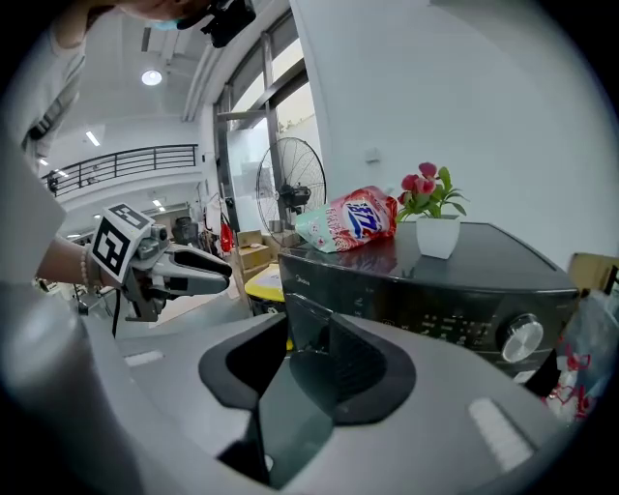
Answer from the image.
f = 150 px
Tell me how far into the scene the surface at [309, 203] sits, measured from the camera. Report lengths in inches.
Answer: It's roughly 42.1 inches from the lens.
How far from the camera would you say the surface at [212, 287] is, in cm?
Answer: Depth: 17.0 centimeters.
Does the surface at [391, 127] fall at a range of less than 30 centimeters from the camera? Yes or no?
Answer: no
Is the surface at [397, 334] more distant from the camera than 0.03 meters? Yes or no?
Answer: yes
